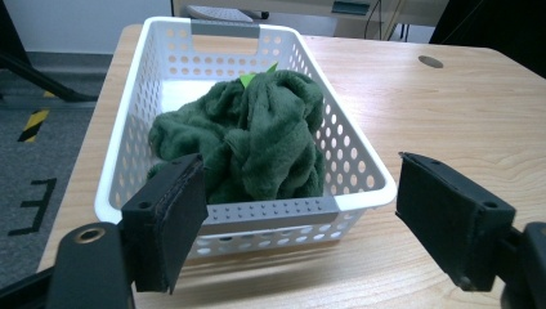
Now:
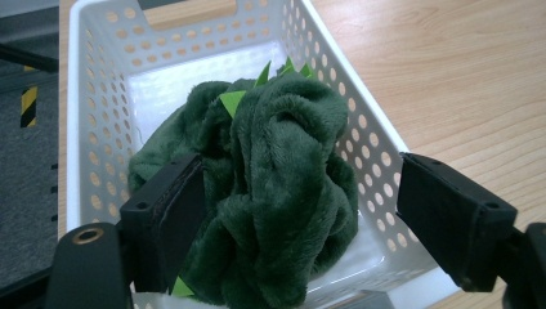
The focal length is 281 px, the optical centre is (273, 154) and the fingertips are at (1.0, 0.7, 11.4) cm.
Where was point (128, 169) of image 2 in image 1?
[150, 127]
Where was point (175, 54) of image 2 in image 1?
[203, 72]
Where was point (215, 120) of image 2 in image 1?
[233, 90]
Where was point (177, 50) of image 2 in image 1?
[205, 70]
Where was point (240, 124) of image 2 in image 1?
[251, 88]
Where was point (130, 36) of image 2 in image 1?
[176, 50]
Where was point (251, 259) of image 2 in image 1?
[243, 163]
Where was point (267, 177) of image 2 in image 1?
[264, 111]
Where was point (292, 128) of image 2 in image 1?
[286, 90]
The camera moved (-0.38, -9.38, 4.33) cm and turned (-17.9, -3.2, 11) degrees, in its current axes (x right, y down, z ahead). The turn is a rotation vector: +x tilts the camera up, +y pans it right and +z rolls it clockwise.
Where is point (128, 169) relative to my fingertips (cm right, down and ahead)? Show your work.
Same point in image 1: (150, 127)
Lens distortion: small
Corrected for the turn = (150, 127) rotated by (17.9, 3.2, -11) degrees = (149, 60)
Shift in y = 60 - 169 = -109 px
Pixels from centre = 60 - 154 = -94 px
Depth = (focal length · move down - pixels from centre · move ahead) / shift = (281 · (-9.38) - (-94) · 4.33) / (-109) = (-2635.78 - (-407.02)) / (-109) = -2228.76 / (-109) = 20.4 cm
Right of the camera = (x - centre x) · depth / focal length = (128 - 273) · 20.4 / 281 = -10.5 cm
Down from the camera = (y - centre y) · depth / focal length = (169 - 154) · 20.4 / 281 = 1.1 cm
From the fingertips = (right, down, depth) - fingertips = (-10.5, 1.1, 20.4) - (1.0, 0.7, 11.4) = (-11.5, 0.4, 9.0) cm
Between the fingers? no
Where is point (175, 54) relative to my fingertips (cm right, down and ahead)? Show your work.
Same point in image 1: (203, 72)
Lens distortion: small
Corrected for the turn = (203, 72) rotated by (17.9, 3.2, -11) degrees = (185, -17)
Shift in y = -17 - 54 = -71 px
Pixels from centre = -17 - 154 = -171 px
Depth = (focal length · move down - pixels from centre · move ahead) / shift = (281 · (-9.38) - (-171) · 4.33) / (-71) = (-2635.78 - (-740.43)) / (-71) = -1895.35 / (-71) = 26.7 cm
Right of the camera = (x - centre x) · depth / focal length = (175 - 273) · 26.7 / 281 = -9.3 cm
Down from the camera = (y - centre y) · depth / focal length = (54 - 154) · 26.7 / 281 = -9.5 cm
From the fingertips = (right, down, depth) - fingertips = (-9.3, -9.5, 26.7) - (1.0, 0.7, 11.4) = (-10.3, -10.2, 15.3) cm
Between the fingers? no
